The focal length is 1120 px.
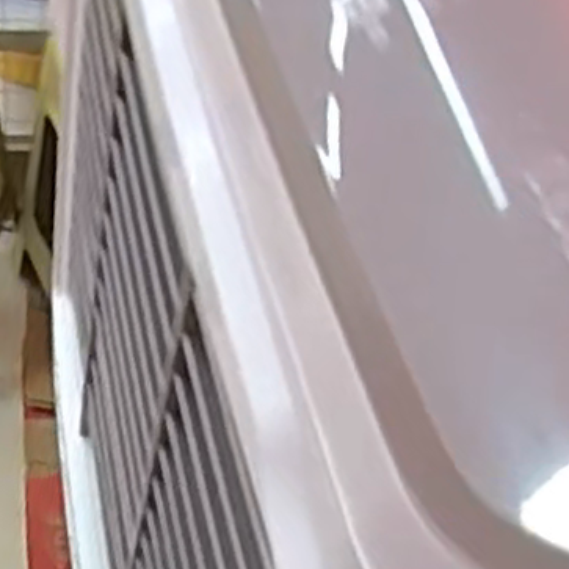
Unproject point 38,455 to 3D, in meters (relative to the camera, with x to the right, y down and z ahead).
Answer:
(-0.288, 0.200, 1.306)

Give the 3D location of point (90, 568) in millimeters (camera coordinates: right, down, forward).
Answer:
(-144, 209, 830)

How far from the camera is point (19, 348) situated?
1413 millimetres

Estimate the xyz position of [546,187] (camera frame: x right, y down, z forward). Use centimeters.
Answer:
(6.3, -2.4, 27.8)

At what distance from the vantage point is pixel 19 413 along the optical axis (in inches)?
52.82

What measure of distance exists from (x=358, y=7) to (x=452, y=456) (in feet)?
0.442

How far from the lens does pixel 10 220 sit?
59.10 inches

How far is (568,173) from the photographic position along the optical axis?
278 mm

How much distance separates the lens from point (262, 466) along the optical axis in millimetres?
348

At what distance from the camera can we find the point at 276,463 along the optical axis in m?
0.343

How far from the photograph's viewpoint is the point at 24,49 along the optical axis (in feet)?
4.455

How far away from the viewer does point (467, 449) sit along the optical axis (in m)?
0.262

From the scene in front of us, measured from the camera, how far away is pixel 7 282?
1.445 meters
